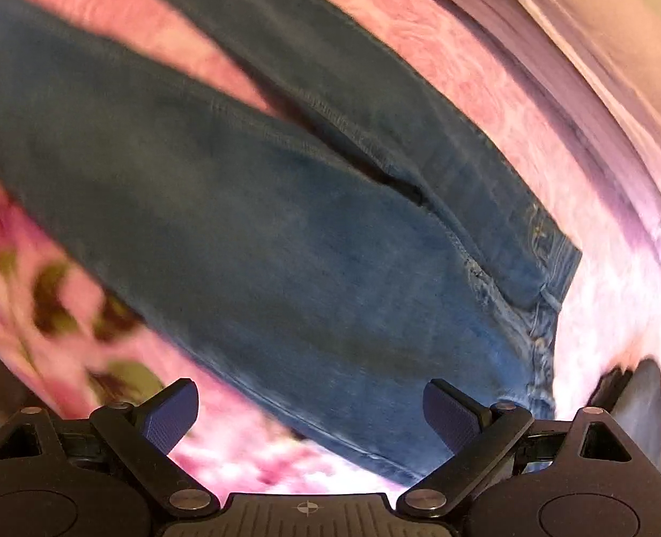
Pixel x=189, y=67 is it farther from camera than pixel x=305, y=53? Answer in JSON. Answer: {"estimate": false}
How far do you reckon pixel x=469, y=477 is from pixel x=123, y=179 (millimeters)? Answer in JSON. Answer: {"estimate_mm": 290}
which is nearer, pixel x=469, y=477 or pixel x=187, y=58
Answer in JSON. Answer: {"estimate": "pixel x=469, y=477"}
